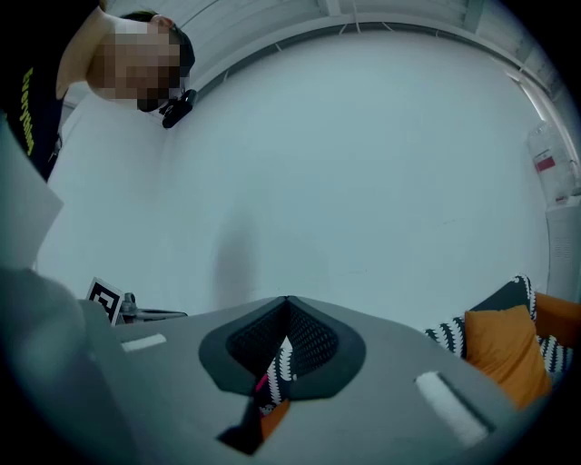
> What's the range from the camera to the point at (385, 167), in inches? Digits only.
15.9
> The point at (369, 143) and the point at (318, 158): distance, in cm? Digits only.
20.9
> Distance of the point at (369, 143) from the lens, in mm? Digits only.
425
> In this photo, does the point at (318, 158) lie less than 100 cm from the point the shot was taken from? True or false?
True.
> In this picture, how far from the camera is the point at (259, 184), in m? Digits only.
0.572
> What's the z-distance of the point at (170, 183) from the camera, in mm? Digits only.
884
